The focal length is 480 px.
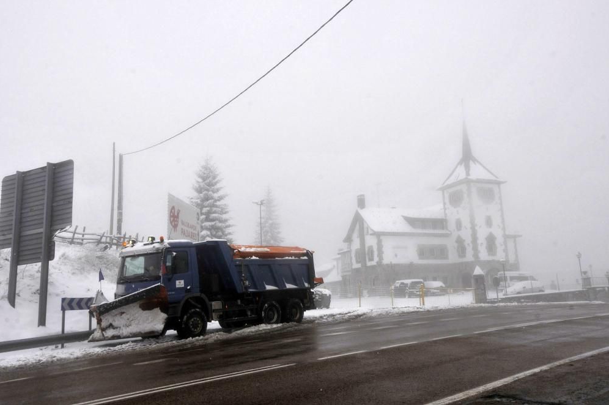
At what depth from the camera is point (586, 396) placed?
572cm

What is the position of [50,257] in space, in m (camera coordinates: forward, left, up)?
(17.39, 9.19, -2.00)

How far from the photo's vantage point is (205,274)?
16.2 metres

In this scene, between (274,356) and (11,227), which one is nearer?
(274,356)

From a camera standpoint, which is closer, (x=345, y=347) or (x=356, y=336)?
(x=345, y=347)

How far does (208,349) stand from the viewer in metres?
11.7

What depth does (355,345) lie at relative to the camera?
1068 centimetres

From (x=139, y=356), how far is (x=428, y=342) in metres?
6.75

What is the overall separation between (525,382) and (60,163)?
678 inches

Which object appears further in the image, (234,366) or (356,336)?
(356,336)

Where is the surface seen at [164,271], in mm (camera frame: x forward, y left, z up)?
(14110, 4101, -2022)

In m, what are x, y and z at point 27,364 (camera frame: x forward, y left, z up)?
(11.37, 6.54, -3.83)

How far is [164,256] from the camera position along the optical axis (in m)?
14.3

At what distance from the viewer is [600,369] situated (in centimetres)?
722

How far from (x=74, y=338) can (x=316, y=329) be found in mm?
7638

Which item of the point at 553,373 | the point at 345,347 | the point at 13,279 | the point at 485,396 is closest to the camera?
the point at 485,396

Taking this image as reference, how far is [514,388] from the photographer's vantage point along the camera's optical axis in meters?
6.14

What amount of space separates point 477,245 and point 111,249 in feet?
148

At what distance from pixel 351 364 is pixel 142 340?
29.9 feet

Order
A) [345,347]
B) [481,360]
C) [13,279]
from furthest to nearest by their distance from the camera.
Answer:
[13,279], [345,347], [481,360]

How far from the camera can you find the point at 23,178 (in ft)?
60.8

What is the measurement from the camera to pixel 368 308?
25.7 meters

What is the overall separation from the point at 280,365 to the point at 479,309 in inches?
737
